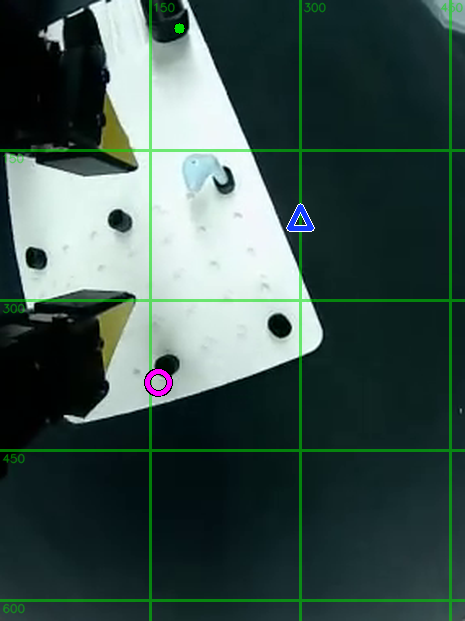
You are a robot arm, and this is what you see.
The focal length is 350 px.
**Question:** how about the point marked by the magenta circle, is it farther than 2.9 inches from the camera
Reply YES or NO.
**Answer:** YES

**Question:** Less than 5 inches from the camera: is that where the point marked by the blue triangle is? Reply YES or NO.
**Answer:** NO

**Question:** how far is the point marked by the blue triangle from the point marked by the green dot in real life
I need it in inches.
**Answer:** 5.5 inches

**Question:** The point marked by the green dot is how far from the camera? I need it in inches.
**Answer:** 6.1 inches

